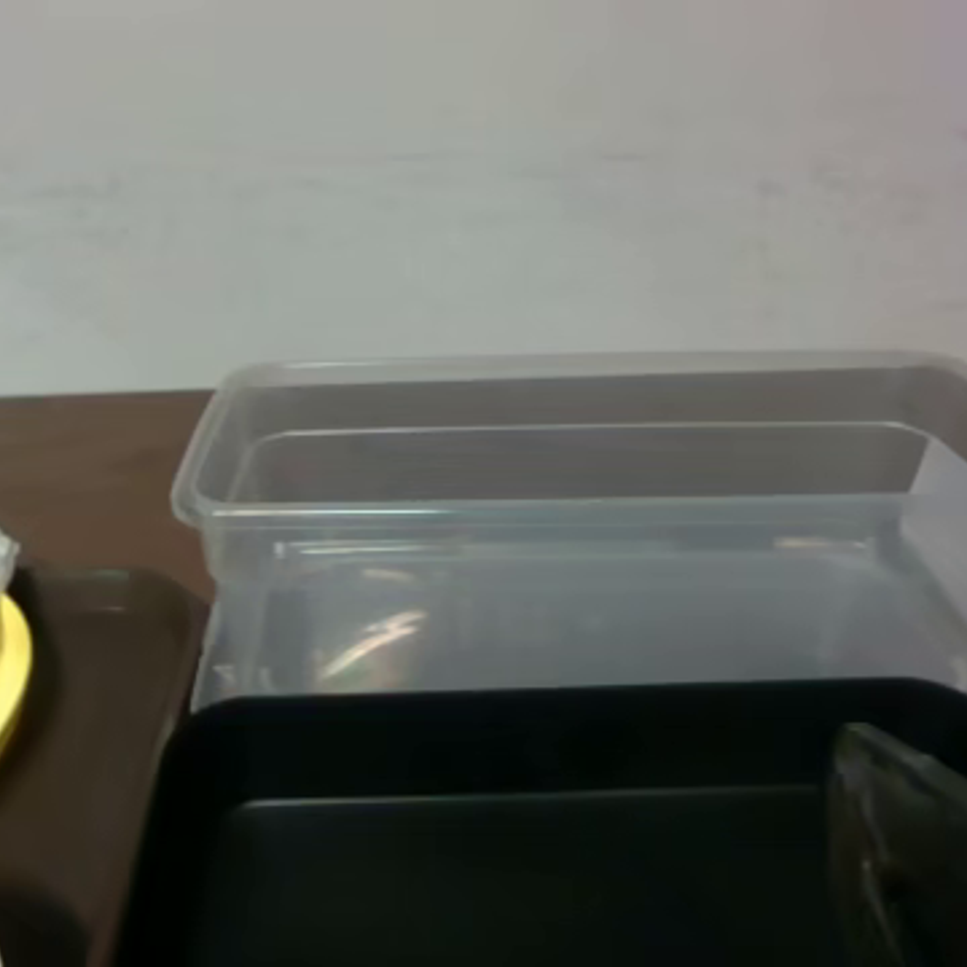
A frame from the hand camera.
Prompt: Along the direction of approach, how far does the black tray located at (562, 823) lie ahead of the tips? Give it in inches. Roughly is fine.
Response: 6 inches.

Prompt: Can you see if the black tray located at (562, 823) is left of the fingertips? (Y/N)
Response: N.

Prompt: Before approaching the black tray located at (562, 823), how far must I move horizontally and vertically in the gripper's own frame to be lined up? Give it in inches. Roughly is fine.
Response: 2 inches right and 6 inches down.

